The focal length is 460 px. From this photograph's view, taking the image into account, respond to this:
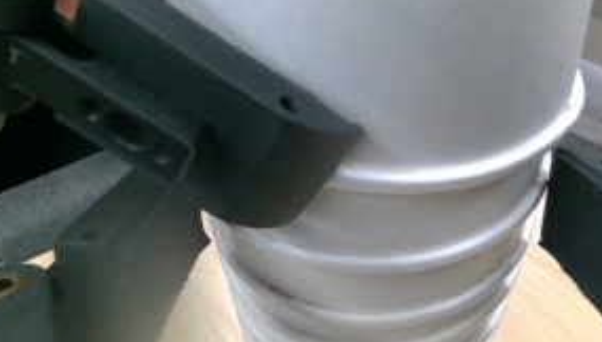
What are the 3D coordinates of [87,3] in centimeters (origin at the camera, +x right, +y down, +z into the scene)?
(-3.0, -2.4, 6.5)

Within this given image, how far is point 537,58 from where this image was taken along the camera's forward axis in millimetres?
60

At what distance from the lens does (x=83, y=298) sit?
6.9 centimetres

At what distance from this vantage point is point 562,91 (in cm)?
6.8

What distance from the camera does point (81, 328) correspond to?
70 mm

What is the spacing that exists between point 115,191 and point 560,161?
0.082m

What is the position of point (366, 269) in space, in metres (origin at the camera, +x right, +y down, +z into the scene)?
(0.011, 0.016, 0.076)

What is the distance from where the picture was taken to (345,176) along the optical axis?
0.215ft

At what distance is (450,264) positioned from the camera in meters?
0.080

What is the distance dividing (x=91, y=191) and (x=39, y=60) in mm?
1498

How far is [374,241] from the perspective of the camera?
0.244ft

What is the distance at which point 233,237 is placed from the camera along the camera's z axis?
0.087 metres

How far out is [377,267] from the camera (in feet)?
0.249

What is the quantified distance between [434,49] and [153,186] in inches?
2.04

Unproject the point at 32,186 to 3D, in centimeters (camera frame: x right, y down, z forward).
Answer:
(-82.0, 4.6, 146.6)

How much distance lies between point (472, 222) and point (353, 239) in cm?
2.0

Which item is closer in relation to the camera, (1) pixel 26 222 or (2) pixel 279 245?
(2) pixel 279 245

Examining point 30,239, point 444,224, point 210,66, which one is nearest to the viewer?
point 210,66

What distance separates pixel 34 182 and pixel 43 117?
296mm

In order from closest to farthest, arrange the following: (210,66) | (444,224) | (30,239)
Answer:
(210,66), (444,224), (30,239)

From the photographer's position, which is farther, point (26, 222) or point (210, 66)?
point (26, 222)

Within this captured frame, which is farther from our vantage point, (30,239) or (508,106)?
(30,239)

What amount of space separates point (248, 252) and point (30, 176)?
150.3 cm
